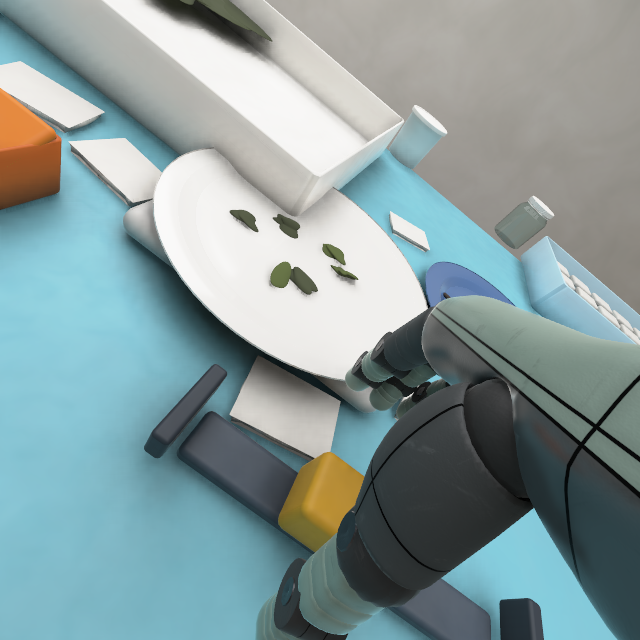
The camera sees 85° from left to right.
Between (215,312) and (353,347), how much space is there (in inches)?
5.10

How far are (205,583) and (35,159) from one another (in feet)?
0.998

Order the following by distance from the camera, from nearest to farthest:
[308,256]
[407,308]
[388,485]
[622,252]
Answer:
[388,485]
[308,256]
[407,308]
[622,252]

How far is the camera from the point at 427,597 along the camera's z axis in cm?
24.0

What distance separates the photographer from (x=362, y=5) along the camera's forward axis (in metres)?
1.893

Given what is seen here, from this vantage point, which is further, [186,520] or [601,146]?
[601,146]

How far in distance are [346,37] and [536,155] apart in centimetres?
128.1

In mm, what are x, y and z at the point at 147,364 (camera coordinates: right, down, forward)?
(-122, 32, 246)

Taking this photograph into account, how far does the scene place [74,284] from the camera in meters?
0.253

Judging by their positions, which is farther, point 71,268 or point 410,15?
point 410,15

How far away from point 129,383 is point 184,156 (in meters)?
0.237

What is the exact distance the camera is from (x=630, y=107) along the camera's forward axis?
5.715ft

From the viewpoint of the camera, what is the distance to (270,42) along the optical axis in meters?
0.777

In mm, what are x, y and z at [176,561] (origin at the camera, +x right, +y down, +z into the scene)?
(-79, 133, 191)

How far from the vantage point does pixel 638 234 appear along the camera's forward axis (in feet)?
6.611

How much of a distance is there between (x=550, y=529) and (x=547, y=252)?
37.30 inches

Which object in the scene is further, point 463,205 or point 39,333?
point 463,205

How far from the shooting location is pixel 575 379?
69 mm

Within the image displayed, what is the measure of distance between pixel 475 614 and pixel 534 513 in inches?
6.48

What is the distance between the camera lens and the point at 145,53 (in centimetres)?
35.5

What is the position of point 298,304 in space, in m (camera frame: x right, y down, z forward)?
(-0.020, -0.014, 0.317)

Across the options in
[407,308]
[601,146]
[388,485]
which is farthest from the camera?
[601,146]

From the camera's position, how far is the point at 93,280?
0.262 metres
